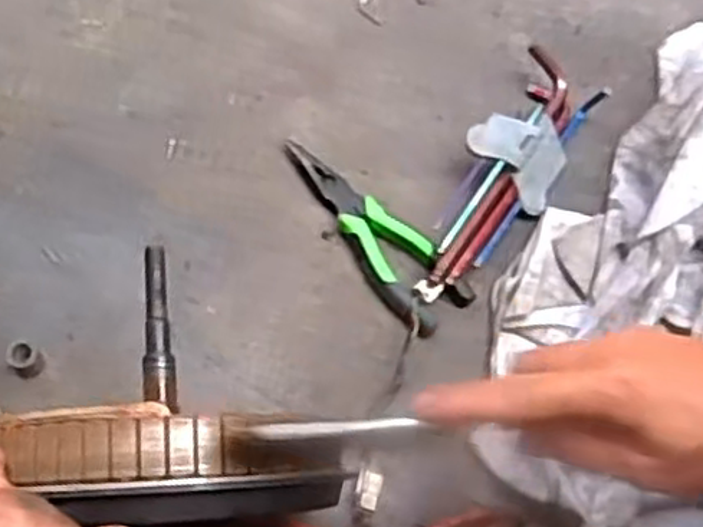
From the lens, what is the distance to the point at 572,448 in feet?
1.448

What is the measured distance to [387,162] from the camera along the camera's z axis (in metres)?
0.756

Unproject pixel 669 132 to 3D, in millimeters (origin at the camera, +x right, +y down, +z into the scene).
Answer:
(241, -96, 740)

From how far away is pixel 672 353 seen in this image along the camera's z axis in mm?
429

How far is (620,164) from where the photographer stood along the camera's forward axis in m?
0.749

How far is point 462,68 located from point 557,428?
425mm

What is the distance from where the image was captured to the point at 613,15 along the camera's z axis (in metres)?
0.826

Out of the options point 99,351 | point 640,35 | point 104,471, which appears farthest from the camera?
point 640,35

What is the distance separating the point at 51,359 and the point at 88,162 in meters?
0.168

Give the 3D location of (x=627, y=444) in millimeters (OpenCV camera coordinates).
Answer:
(126, 84, 425)

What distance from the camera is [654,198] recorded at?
2.360ft

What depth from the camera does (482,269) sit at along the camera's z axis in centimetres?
71.4

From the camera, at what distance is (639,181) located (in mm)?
731

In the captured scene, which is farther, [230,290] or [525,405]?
[230,290]

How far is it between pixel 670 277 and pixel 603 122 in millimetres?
156

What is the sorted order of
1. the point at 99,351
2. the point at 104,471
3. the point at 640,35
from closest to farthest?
the point at 104,471, the point at 99,351, the point at 640,35

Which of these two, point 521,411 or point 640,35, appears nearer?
point 521,411

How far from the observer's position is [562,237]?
0.719 metres

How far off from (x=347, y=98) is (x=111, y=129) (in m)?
0.194

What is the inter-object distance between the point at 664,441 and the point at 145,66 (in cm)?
54.1

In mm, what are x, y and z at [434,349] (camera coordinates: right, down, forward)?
(61, 66, 685)

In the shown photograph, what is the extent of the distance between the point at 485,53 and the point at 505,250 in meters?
0.175
